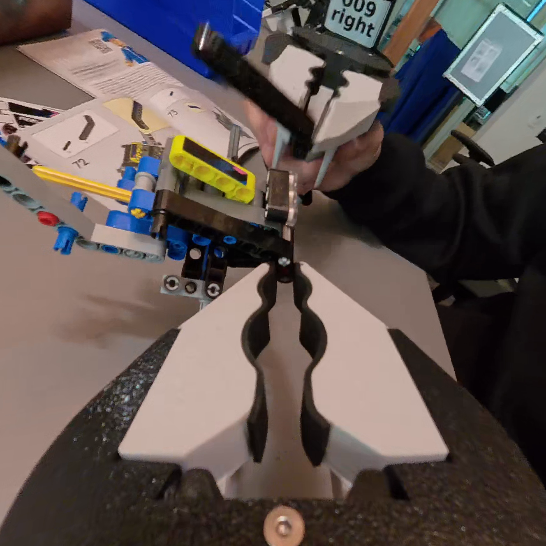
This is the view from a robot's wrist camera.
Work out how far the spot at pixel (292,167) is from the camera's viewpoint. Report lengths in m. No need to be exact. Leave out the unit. 0.26
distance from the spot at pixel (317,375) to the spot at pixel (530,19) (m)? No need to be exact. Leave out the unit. 5.64
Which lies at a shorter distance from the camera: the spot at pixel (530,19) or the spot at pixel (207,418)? spot at pixel (207,418)
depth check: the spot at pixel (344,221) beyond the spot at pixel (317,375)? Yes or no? Yes.
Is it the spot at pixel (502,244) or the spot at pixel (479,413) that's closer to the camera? spot at pixel (479,413)
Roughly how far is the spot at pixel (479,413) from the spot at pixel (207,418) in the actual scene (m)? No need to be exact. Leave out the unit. 0.06
